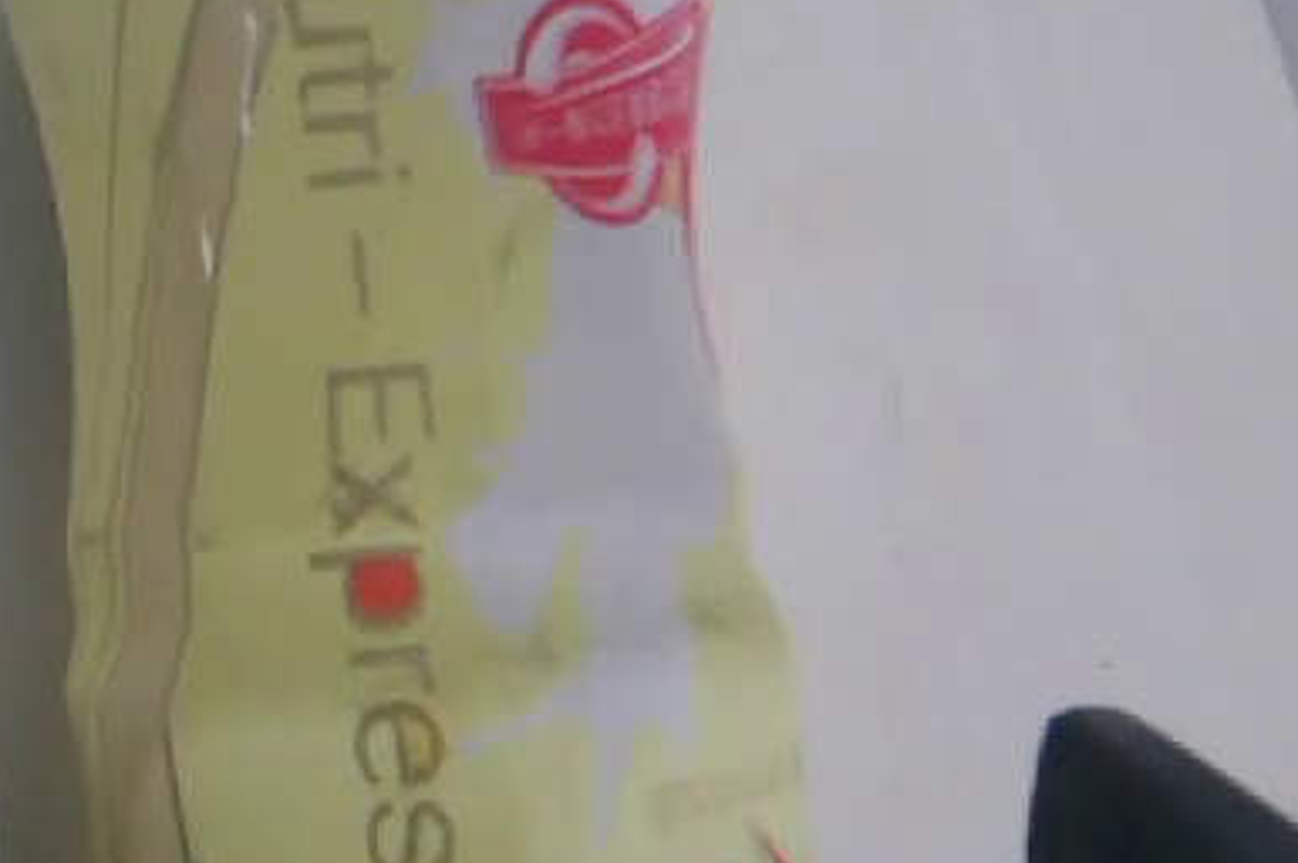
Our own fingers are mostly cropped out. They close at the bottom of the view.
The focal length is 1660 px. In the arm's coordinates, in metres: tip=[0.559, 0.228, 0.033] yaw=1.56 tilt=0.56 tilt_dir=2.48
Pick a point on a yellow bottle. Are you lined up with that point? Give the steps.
Yellow bottle: pixel (402, 483)
Where the gripper would land: (515, 845)
Offset right in the picture ≈ -0.007 m
Offset up in the picture ≈ 0.026 m
Picture right, in the arm's axes = (cos(yaw), sin(yaw)) = (cos(1.56), sin(1.56)) = (0.011, 1.000)
Picture up, in the arm's axes = (-sin(yaw), cos(yaw)) = (-1.000, 0.011)
Move = offset right × picture right + offset up × picture up = -0.007 × (0.011, 1.000) + 0.026 × (-1.000, 0.011) = (-0.026, -0.007) m
Goal = tip + move = (0.559, 0.228) + (-0.026, -0.007) = (0.533, 0.221) m
Distance to move = √((-0.026)² + (-0.007)²) = 0.027 m
Lined up (within 0.02 m)? 0.027 ≥ 0.02, so no
